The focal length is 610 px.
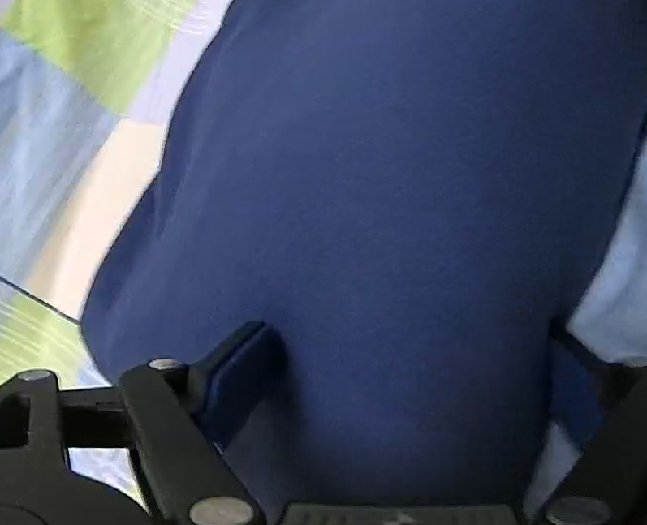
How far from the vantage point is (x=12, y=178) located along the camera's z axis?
441mm

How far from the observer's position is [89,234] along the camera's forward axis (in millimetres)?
462

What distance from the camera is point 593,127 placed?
0.141 metres

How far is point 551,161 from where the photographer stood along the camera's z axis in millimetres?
141

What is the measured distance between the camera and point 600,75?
141 millimetres

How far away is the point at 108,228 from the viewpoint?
0.444 meters

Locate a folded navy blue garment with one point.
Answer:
(403, 152)

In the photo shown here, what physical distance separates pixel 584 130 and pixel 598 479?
0.102 m

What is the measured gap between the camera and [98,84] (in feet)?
1.585

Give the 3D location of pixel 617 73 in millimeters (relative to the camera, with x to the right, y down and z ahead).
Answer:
(77, -49, 141)

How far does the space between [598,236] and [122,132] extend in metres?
0.440

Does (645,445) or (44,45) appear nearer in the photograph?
(645,445)

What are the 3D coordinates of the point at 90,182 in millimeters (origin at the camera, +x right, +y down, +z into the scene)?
(-197, -62, 481)

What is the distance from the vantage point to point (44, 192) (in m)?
0.459

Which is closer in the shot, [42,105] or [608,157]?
[608,157]

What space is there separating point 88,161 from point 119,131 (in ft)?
0.126

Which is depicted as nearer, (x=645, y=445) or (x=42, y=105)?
(x=645, y=445)
